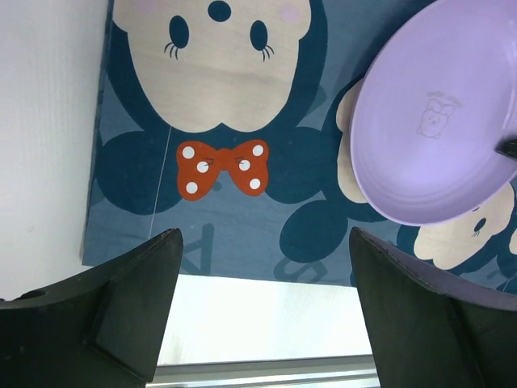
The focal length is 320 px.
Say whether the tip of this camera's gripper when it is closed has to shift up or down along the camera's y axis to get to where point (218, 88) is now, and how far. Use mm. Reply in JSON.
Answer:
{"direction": "up", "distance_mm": 97}

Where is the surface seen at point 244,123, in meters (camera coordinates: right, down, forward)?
(-0.014, -0.055, 0.249)

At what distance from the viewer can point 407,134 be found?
0.28 meters

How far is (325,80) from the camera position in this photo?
249 millimetres

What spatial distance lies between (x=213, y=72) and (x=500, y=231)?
38.9cm

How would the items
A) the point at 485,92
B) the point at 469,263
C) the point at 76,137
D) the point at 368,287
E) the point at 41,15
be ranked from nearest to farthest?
the point at 368,287
the point at 41,15
the point at 76,137
the point at 485,92
the point at 469,263

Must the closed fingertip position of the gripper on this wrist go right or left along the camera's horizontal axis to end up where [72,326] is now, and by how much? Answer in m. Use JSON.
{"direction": "left", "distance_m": 0.041}

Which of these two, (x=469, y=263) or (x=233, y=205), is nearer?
(x=233, y=205)

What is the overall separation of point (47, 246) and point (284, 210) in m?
0.20

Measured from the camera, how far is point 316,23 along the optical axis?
0.753 feet

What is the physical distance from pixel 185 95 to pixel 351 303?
29.6 centimetres

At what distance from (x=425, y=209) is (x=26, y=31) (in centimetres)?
35.2

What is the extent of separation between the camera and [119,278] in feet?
0.29

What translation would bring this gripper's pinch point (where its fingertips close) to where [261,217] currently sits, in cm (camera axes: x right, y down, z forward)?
(-0.2, 0.2, 14.0)

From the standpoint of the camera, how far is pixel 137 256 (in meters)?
0.11

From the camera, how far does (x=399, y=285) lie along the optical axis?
0.09 meters

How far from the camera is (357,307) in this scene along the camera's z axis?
1.245 feet

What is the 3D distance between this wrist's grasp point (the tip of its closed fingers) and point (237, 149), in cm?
12.3

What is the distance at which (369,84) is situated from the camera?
0.25 m

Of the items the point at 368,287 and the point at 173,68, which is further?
the point at 173,68

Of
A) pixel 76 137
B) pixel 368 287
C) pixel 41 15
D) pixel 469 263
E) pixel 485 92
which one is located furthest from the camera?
pixel 469 263

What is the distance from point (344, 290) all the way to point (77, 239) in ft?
0.91

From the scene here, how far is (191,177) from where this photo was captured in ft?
0.84

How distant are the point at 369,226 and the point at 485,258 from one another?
195mm

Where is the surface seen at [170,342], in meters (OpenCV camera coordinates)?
(-0.097, 0.155, 0.329)

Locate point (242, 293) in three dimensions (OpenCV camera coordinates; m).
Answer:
(-0.021, 0.102, 0.324)

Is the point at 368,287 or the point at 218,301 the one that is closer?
the point at 368,287
